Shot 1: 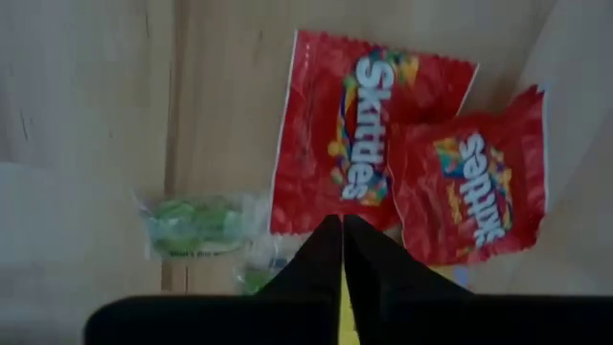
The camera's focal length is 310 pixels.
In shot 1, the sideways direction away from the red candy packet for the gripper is left.
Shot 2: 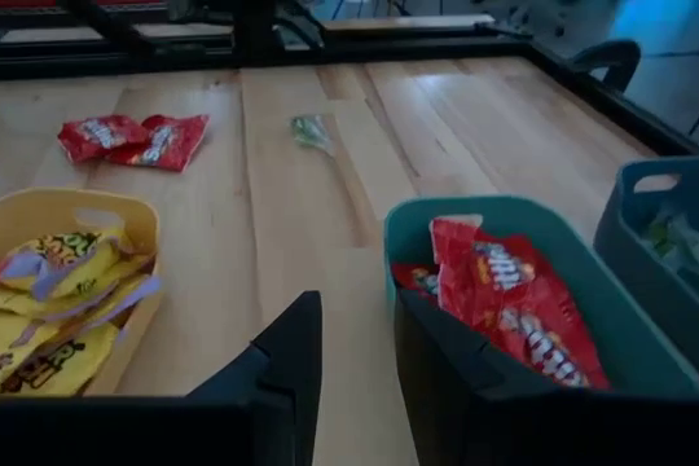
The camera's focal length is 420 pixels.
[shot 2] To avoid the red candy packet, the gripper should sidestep left.
